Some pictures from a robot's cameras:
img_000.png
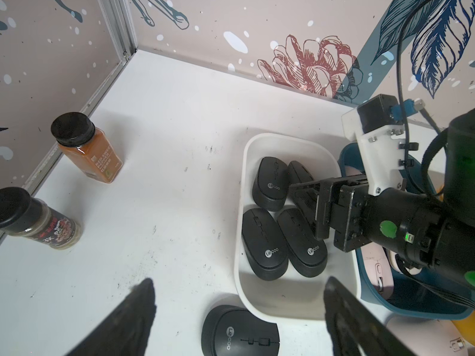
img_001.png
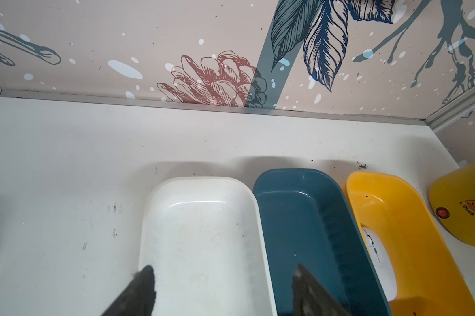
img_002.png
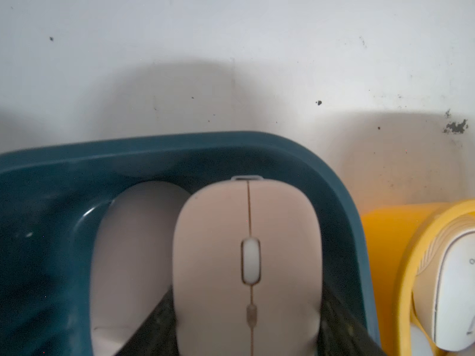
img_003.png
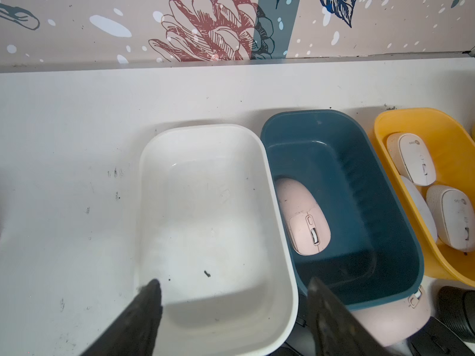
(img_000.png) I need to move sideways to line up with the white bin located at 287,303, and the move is 7.1 cm right.
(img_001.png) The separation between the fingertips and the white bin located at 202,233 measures 23.5 cm.
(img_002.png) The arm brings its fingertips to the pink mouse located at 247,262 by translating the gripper 0.0 cm left, 3.1 cm up and 1.3 cm back.
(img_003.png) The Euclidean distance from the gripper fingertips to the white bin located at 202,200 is 21.1 cm.
